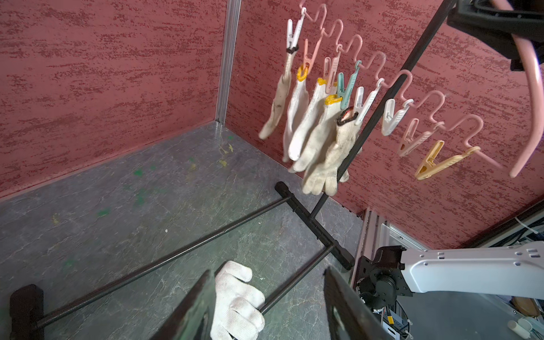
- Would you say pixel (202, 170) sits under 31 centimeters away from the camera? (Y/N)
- N.
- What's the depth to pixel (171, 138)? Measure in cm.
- 69.1 centimeters.
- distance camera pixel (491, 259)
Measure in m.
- 0.281 meters.
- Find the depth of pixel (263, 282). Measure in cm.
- 43.4 centimeters.
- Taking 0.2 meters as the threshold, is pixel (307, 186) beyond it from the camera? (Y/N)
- Y.
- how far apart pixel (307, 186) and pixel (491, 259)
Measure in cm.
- 29.1 centimeters.
